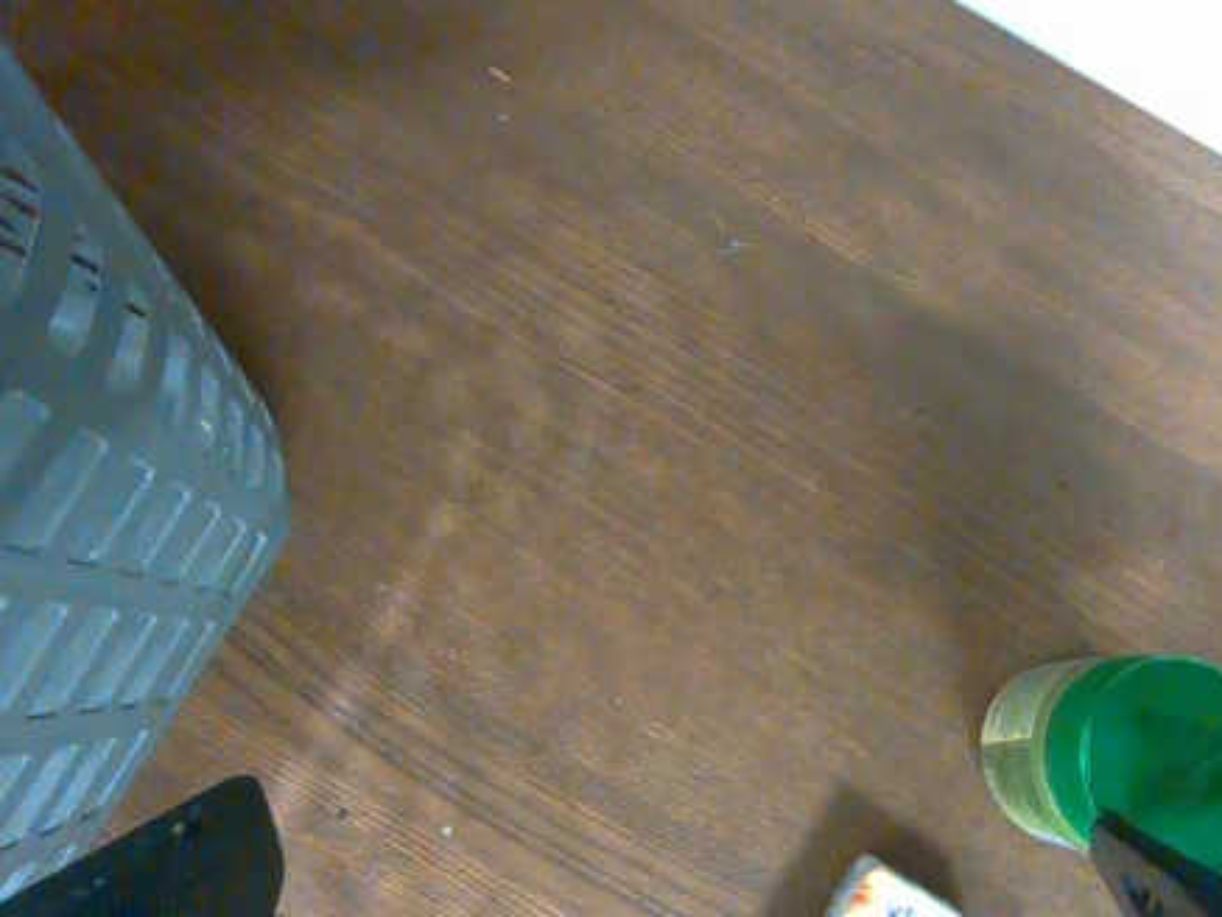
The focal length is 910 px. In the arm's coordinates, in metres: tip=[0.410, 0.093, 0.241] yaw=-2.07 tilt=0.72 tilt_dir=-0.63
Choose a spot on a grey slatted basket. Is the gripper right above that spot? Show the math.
Grey slatted basket: pixel (62, 465)
Going straight down, the gripper lands at: (658, 762)
Offset right in the picture ~ -0.125 m
Offset up in the picture ~ 0.060 m
Picture right, in the arm's axes = (cos(yaw), sin(yaw)) = (cos(-2.07), sin(-2.07)) = (-0.479, -0.878)
Picture up, in the arm's axes = (-sin(yaw), cos(yaw)) = (0.878, -0.479)
Move = offset right * picture right + offset up * picture up = -0.125 * (-0.479, -0.878) + 0.060 * (0.878, -0.479) = (0.113, 0.081) m
New position = tip + move = (0.410, 0.093) + (0.113, 0.081) = (0.523, 0.174) m
Distance to move = sqrt(0.113**2 + 0.081**2) = 0.139 m
Lined up (within 0.02 m)? 0.139 >= 0.02, so no
